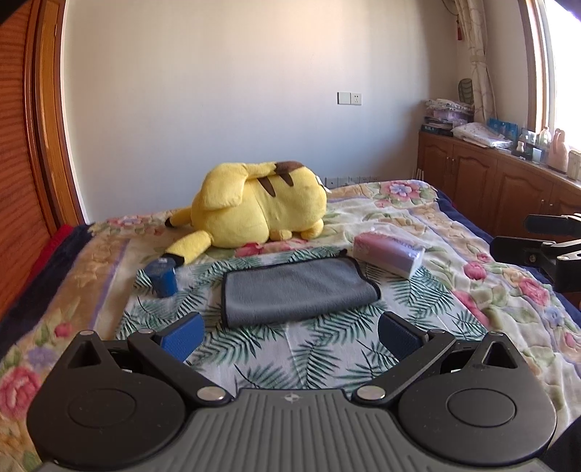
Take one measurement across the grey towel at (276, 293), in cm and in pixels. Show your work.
Physical span ≈ 28.6 cm
Opposite edges: (222, 301), (369, 280)
Span in pixels = √((369 − 222)² + (301 − 280)²) = 148 px
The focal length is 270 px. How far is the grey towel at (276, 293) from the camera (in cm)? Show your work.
Depth = focal length × physical span ÷ span in pixels = 270 × 28.6 ÷ 148 = 52.2 cm
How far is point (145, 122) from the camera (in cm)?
134.2
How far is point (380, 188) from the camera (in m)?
1.064
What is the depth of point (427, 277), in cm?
55.8
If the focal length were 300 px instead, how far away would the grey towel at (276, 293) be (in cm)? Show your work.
Depth = focal length × physical span ÷ span in pixels = 300 × 28.6 ÷ 148 = 58.0 cm
